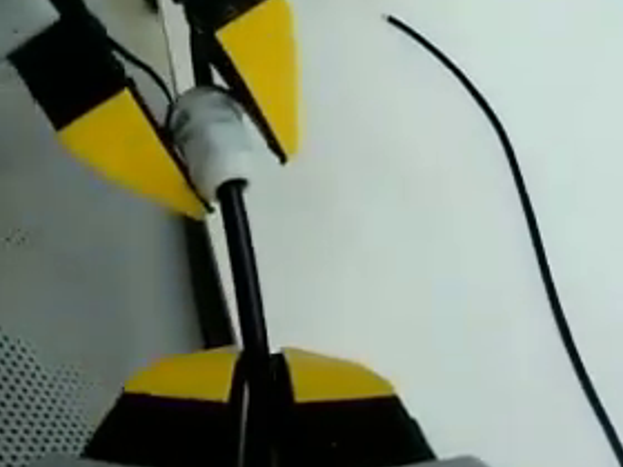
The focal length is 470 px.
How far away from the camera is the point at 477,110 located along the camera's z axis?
0.423m

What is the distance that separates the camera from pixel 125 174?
113mm

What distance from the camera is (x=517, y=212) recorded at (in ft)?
1.219

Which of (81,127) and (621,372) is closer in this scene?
(81,127)

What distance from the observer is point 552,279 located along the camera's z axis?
34.5 cm

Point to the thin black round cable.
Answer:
[552,299]

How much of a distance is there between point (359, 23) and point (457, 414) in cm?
38.1

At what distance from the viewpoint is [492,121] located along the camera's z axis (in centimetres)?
41.9

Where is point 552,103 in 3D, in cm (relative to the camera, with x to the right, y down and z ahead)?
(27.0, -13.1, 45.6)

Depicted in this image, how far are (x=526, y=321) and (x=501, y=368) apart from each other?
0.044 m

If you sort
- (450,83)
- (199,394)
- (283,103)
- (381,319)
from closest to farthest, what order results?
(199,394) → (283,103) → (381,319) → (450,83)

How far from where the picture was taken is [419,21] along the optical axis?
477 mm

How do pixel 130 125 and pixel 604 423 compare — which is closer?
pixel 130 125

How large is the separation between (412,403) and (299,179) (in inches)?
7.07

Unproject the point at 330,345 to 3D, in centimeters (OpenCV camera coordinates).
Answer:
(1.3, 7.2, 29.2)

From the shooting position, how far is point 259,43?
111mm

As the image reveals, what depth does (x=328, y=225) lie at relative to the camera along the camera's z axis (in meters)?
0.332

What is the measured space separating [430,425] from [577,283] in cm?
17.8
